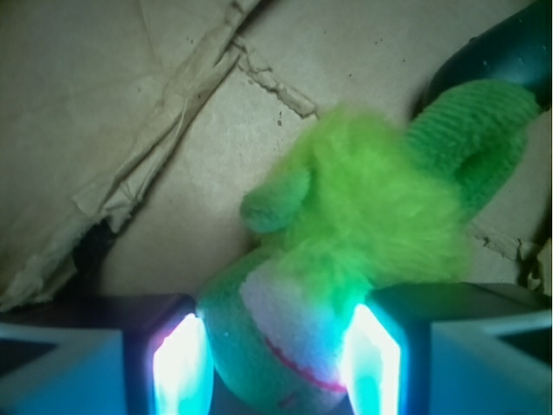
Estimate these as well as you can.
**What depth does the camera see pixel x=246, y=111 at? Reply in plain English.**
Measured from the camera, pixel x=246, y=111 is 7.1 cm away.

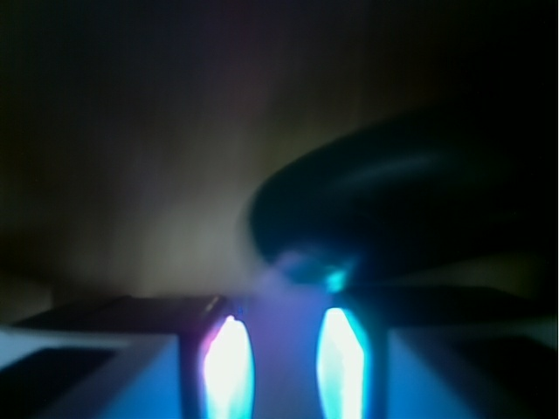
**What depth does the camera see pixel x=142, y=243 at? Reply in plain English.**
Measured from the camera, pixel x=142, y=243 is 7.3 cm away.

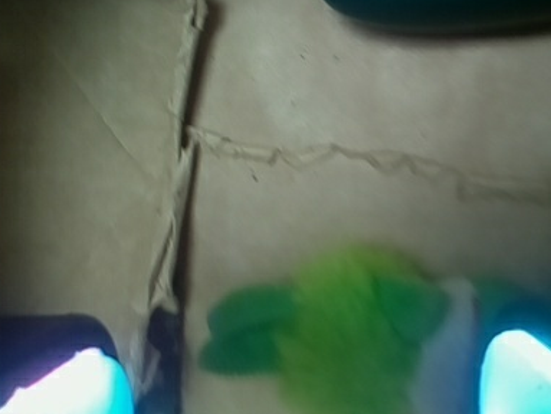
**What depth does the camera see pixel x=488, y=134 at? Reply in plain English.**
Measured from the camera, pixel x=488, y=134 is 11.0 cm away.

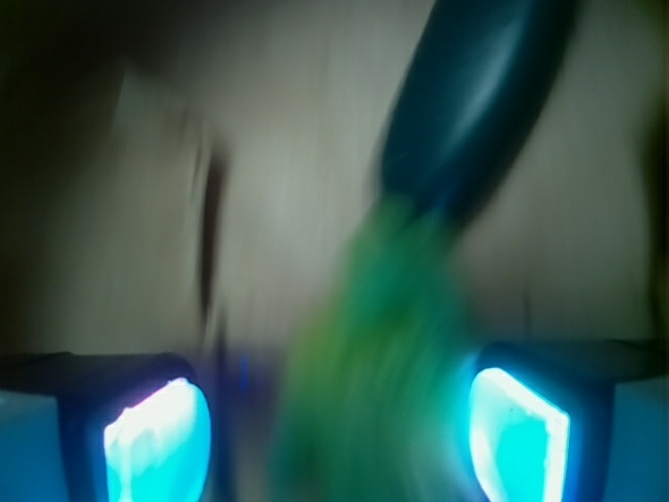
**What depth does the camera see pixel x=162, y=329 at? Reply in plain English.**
Measured from the camera, pixel x=162, y=329 is 8.7 cm away.

